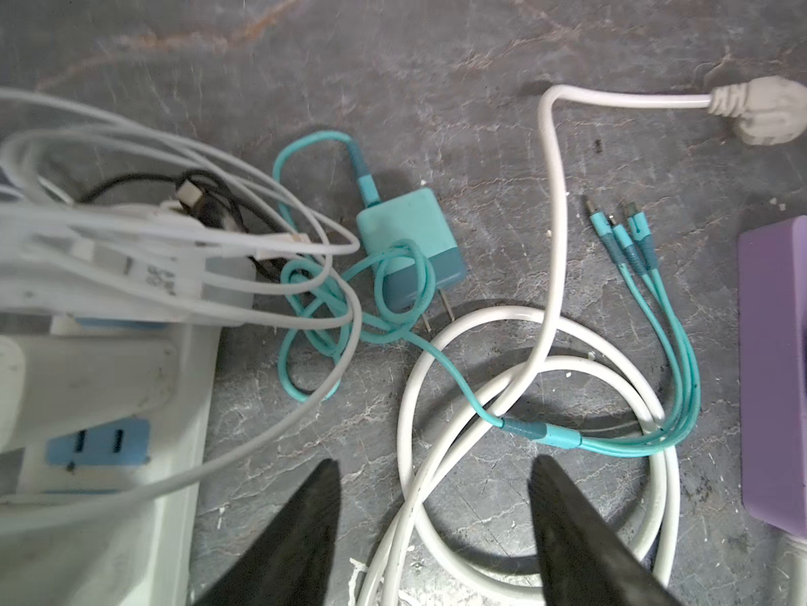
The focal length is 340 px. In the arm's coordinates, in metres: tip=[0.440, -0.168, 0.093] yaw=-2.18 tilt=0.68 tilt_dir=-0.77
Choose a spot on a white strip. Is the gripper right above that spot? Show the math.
White strip: pixel (98, 445)
Spot straight below the gripper: (415, 432)
Offset right in the image ≈ -0.120 m
Offset up in the image ≈ 0.003 m
Image right, in the arm's axes = (cos(yaw), sin(yaw)) = (cos(-2.18), sin(-2.18)) = (-0.572, -0.820)
Image up, in the arm's axes = (-sin(yaw), cos(yaw)) = (0.820, -0.572)
Move = offset right * image right + offset up * image up = -0.120 * (-0.572, -0.820) + 0.003 * (0.820, -0.572) = (0.071, 0.097) m
Target = tip + move = (0.440, -0.168) + (0.071, 0.097) = (0.511, -0.071) m
Distance to move = sqrt(0.071^2 + 0.097^2) = 0.120 m
Lined up (within 0.02 m)? 0.120 >= 0.02, so no
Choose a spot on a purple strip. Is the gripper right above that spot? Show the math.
Purple strip: pixel (774, 314)
Spot straight below the gripper: (415, 432)
Offset right in the image ≈ 0.205 m
Offset up in the image ≈ 0.055 m
Image right, in the arm's axes = (cos(yaw), sin(yaw)) = (cos(-2.18), sin(-2.18)) = (-0.572, -0.820)
Image up, in the arm's axes = (-sin(yaw), cos(yaw)) = (0.820, -0.572)
Move = offset right * image right + offset up * image up = 0.205 * (-0.572, -0.820) + 0.055 * (0.820, -0.572) = (-0.072, -0.200) m
Target = tip + move = (0.440, -0.168) + (-0.072, -0.200) = (0.368, -0.368) m
Distance to move = sqrt((-0.072)^2 + (-0.200)^2) = 0.213 m
Lined up (within 0.02 m)? 0.213 >= 0.02, so no
